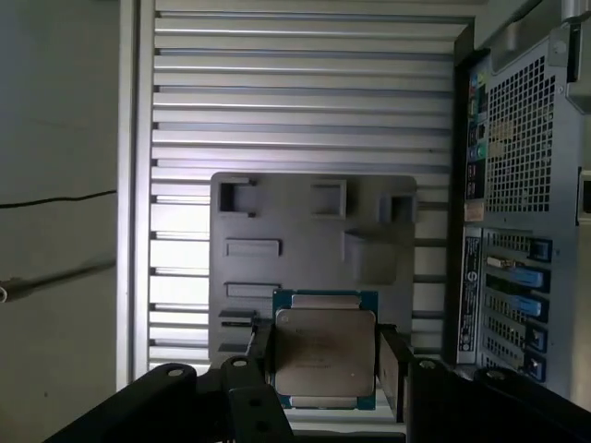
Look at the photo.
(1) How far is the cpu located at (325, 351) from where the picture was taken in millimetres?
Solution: 156
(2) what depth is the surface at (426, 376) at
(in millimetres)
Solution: 106
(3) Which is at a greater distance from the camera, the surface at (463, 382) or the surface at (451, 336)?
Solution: surface at (451, 336)
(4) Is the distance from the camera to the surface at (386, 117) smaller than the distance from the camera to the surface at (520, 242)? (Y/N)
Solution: N
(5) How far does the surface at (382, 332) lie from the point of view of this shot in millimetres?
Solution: 149
